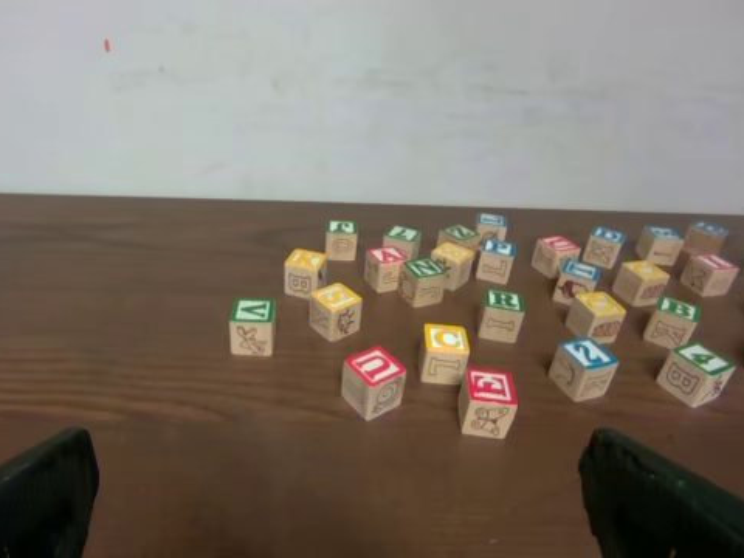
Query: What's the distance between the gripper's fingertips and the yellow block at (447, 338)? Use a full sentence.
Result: The yellow block at (447, 338) sits 0.269 m from the gripper's fingertips.
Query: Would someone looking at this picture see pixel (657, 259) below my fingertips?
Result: No.
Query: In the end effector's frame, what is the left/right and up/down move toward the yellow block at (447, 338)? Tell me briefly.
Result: You'd move 0.078 m right and 0.120 m down.
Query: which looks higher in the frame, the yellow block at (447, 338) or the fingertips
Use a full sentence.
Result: In the frame, the yellow block at (447, 338) appears higher than the fingertips.
